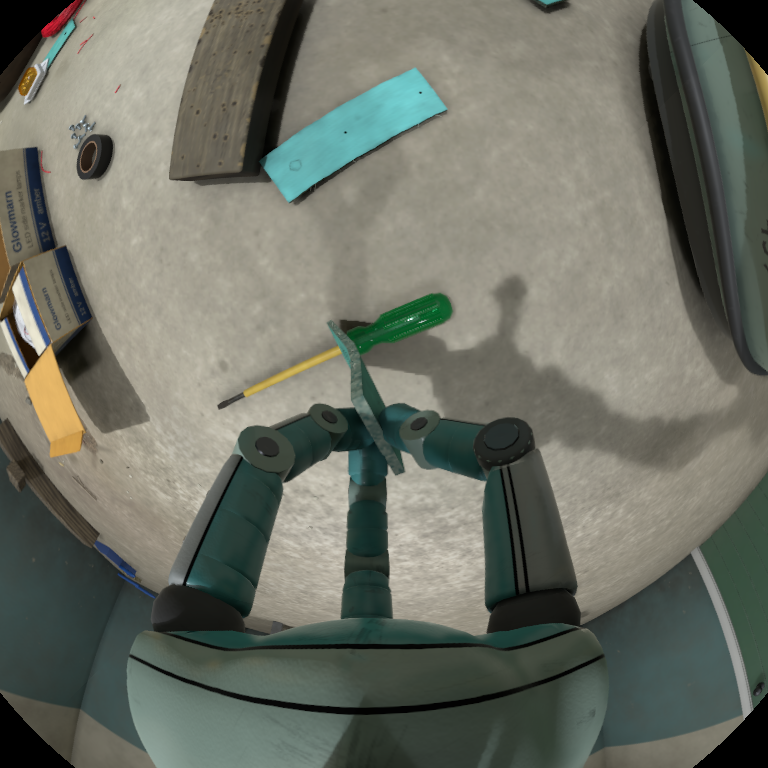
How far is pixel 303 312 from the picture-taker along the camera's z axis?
25.5 cm

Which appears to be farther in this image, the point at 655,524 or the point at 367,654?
the point at 655,524

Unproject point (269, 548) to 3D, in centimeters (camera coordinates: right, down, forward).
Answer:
(-23.1, 33.1, 50.5)

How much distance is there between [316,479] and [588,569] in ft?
2.759

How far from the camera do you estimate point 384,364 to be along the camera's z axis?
280 mm

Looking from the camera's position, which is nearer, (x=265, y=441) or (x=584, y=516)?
(x=265, y=441)

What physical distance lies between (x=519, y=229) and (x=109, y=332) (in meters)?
0.476

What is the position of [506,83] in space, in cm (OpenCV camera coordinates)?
(10.0, -24.4, 13.7)

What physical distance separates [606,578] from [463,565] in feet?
2.473

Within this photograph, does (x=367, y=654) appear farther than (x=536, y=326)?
No

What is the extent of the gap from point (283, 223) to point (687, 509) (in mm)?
1138

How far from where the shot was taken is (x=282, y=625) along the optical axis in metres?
0.955

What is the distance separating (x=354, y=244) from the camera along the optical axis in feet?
0.730

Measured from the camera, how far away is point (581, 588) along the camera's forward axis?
71.8 centimetres

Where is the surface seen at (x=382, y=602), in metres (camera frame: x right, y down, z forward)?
(-0.001, 0.078, 0.087)

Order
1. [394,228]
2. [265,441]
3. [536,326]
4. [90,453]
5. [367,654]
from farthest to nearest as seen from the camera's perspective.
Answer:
[90,453] → [536,326] → [394,228] → [265,441] → [367,654]

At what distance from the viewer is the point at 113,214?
0.618ft

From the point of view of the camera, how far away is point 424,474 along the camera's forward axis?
36.0cm

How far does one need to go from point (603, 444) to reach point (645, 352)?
144 millimetres

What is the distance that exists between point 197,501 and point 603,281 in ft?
2.194

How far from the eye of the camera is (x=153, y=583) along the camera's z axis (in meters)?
1.017

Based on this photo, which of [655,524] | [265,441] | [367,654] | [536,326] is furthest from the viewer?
[655,524]

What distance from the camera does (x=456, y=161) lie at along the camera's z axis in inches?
7.17
